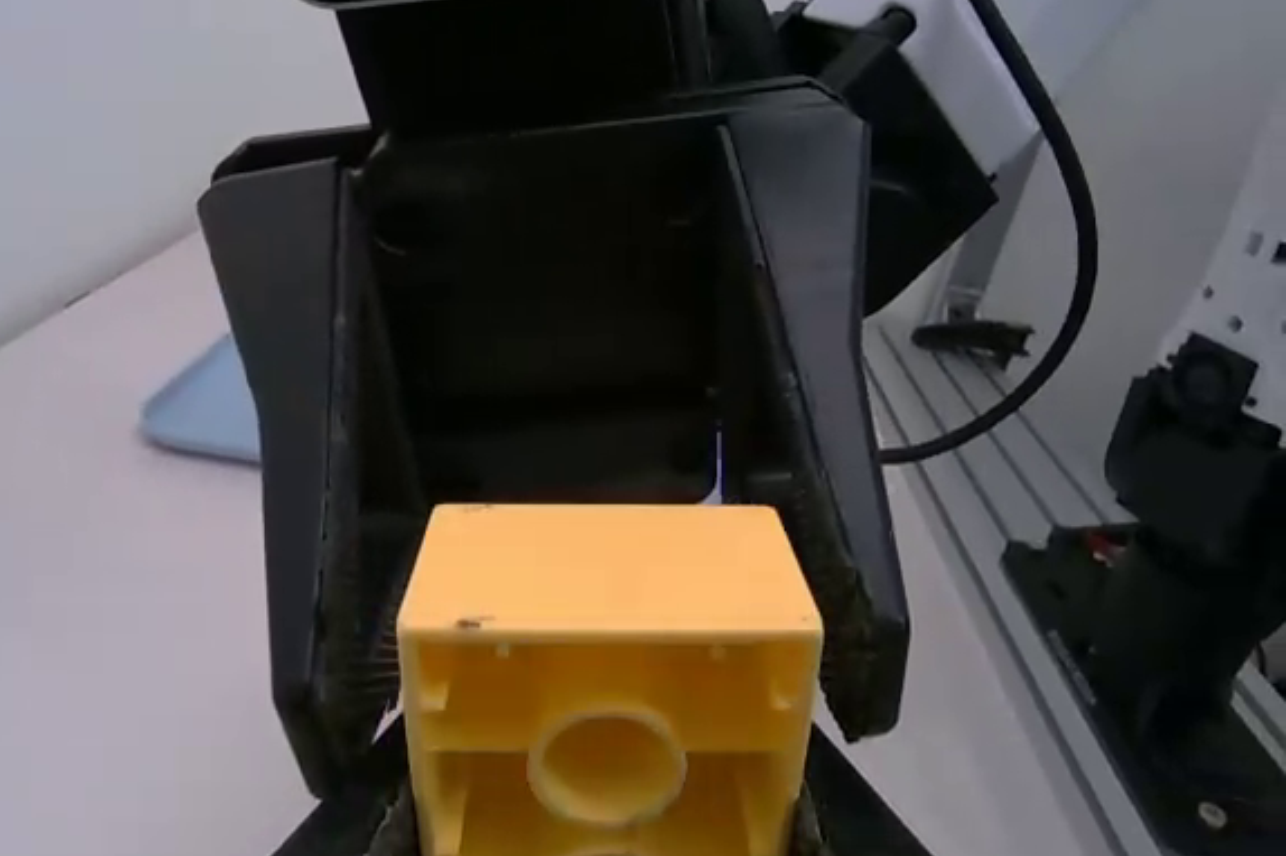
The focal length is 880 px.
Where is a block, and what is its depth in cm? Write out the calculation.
Position in the image: (610, 659)
Edges: (408, 733), (807, 733)
Size in pixels = 807 - 408 = 399 px
Real size: about 3.2 cm
Distance = focal length * real size / size in pixels = 880 * 3.2 / 399 = 7.1 cm
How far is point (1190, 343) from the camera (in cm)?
34.8
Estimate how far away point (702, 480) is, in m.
0.151
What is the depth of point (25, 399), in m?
0.566
